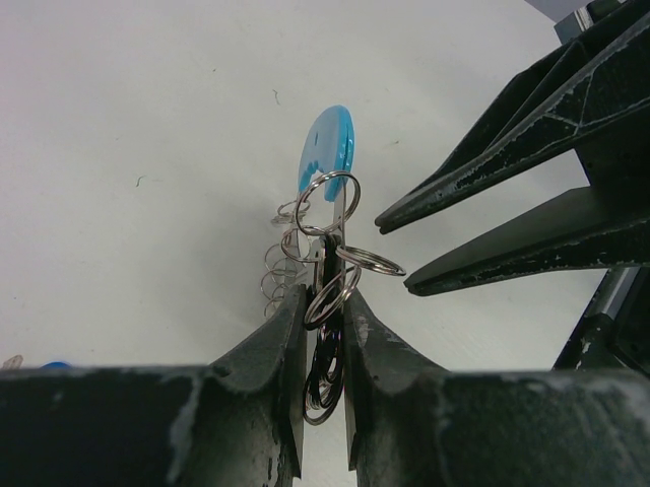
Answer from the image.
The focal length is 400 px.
The distance from the fingertips to the light blue curved segment at <328, 151> is 5 cm.
